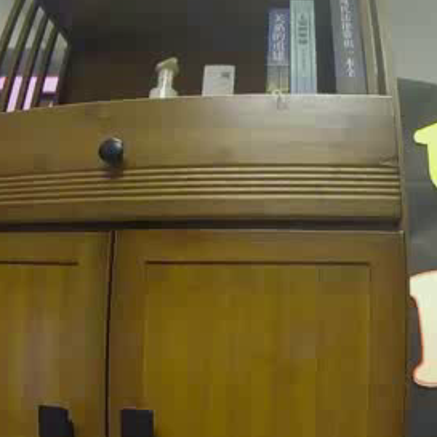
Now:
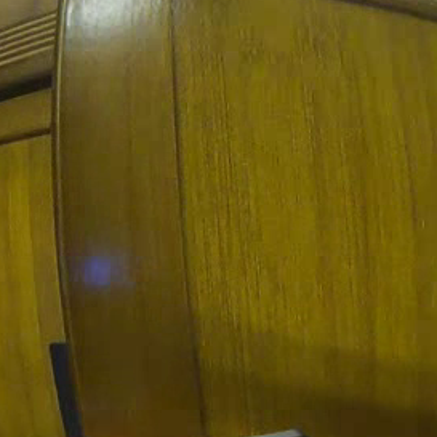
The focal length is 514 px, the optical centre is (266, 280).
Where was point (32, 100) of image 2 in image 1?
[33, 238]
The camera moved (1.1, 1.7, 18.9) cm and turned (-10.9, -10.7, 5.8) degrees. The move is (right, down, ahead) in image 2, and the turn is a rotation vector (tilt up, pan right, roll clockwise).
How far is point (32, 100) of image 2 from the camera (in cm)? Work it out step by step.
Same point in image 1: (33, 238)
Lens distortion: too large to triangulate
Depth by eye ≈ 30.9 cm
